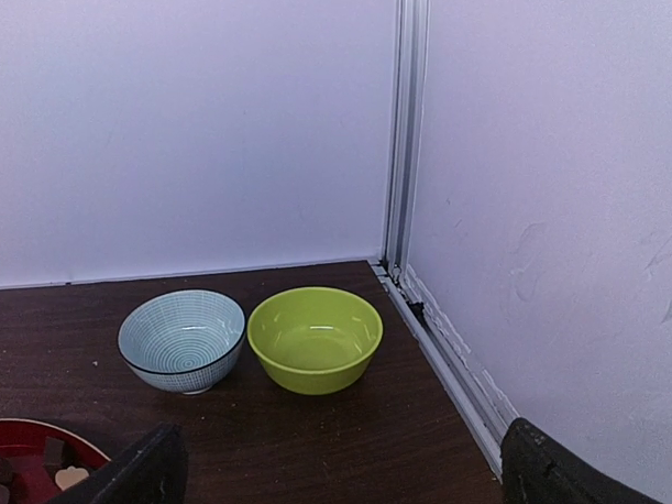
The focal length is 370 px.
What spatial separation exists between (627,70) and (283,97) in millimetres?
375

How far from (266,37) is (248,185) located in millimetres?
190

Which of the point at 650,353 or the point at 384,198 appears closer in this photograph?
the point at 650,353

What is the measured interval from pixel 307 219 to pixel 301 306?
0.186 metres

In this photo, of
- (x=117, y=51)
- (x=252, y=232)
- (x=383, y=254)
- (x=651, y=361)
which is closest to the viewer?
(x=651, y=361)

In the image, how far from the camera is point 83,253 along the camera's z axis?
0.450m

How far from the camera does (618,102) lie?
174 mm

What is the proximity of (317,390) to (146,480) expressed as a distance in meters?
0.217

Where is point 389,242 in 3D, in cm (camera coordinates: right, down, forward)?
(7.9, -1.4, 54.3)

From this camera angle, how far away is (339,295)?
1.157ft

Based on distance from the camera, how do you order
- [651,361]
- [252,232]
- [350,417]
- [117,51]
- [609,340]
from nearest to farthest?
[651,361]
[609,340]
[350,417]
[117,51]
[252,232]

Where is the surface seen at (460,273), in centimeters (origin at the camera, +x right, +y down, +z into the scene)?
(13.9, 2.4, 40.1)

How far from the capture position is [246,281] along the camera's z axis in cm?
45.9

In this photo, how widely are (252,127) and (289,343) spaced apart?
26.9 cm

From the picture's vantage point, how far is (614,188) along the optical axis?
19.1 cm

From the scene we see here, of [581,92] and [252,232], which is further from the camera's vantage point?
[252,232]

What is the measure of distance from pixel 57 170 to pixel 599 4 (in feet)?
1.944

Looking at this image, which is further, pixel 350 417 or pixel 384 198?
pixel 384 198

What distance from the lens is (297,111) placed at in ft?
1.461

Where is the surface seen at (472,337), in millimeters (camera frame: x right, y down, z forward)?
(147, 92, 379)

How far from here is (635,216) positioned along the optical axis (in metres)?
0.177

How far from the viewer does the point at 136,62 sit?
368 millimetres

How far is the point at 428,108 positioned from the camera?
433 millimetres
